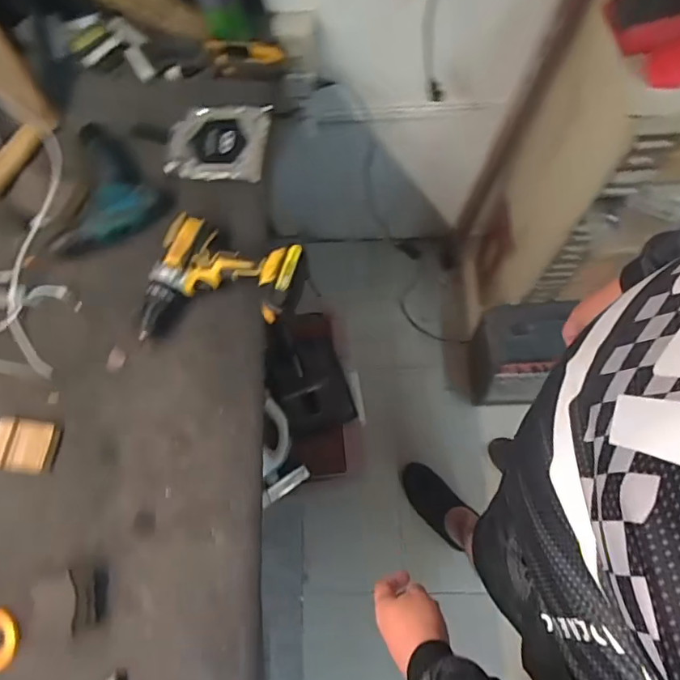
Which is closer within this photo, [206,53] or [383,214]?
[206,53]

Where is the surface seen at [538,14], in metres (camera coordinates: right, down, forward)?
(0.365, -0.598, 0.981)

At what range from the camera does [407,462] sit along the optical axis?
1.471 m

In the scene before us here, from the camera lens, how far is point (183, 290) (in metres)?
0.736

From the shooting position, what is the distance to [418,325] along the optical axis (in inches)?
60.09

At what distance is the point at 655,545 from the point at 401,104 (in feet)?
3.619

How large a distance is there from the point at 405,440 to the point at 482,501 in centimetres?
26.6

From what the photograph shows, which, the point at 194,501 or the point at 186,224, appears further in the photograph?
the point at 186,224

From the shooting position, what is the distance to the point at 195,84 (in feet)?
2.958

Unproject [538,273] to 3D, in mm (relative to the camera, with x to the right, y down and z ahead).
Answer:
(435, -145, 1146)

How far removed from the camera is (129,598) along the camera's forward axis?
63.4 centimetres

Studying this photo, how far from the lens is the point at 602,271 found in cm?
109.1

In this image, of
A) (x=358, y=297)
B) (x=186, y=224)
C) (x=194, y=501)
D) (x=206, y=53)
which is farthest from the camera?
(x=358, y=297)

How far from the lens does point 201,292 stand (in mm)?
747

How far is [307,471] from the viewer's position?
3.369 ft

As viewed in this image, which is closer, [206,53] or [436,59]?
[206,53]

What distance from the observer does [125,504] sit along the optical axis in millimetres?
658

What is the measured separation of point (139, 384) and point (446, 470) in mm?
984

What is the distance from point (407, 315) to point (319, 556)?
72.1cm

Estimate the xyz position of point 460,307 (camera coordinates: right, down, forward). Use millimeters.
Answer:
(350, -94, 1519)

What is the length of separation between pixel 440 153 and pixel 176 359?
33.98 inches

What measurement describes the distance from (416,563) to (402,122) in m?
1.121

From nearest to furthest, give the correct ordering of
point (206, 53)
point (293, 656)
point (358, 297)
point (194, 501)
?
point (194, 501) < point (206, 53) < point (293, 656) < point (358, 297)
